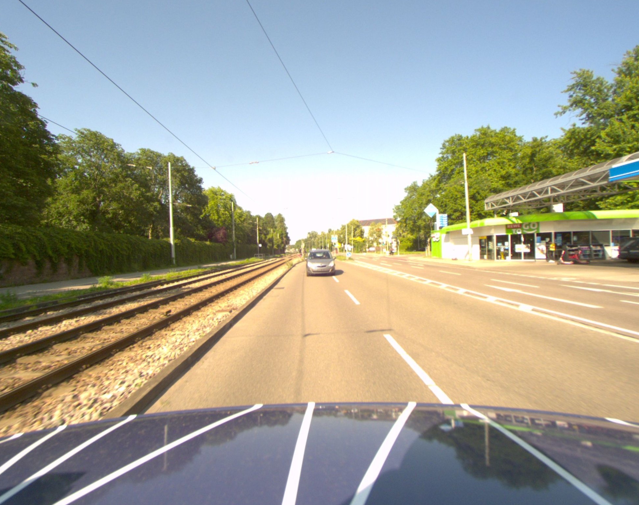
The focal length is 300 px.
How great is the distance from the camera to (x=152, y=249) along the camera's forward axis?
2533cm

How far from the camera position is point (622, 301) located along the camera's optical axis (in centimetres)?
865

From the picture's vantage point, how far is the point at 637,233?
25.7 metres

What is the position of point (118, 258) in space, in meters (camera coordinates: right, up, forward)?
(-14.66, -0.48, 21.27)

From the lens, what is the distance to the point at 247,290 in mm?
12886

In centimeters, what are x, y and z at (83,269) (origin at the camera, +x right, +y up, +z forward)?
(-1457, -104, 1799)

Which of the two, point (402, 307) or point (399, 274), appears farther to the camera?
point (399, 274)

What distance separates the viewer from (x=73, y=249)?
55.6 ft

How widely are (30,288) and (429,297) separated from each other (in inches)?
712

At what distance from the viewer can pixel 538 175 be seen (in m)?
47.4

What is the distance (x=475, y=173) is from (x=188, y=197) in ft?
159

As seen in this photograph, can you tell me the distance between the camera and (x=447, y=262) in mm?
30466

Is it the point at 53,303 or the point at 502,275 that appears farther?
the point at 502,275

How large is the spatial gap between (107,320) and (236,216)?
54.8 meters

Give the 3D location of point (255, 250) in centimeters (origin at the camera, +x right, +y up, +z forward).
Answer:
(-1646, 49, 7585)

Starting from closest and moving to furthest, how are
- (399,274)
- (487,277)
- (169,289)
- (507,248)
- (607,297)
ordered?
(607,297), (169,289), (487,277), (399,274), (507,248)

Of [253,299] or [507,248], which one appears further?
[507,248]

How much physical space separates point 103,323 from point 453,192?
2009 inches

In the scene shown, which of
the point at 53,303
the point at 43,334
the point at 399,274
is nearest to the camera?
the point at 43,334

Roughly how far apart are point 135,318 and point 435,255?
3955 centimetres

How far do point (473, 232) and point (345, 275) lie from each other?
18.4 metres

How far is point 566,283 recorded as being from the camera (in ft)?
42.9

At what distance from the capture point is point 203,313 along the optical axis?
27.7 ft
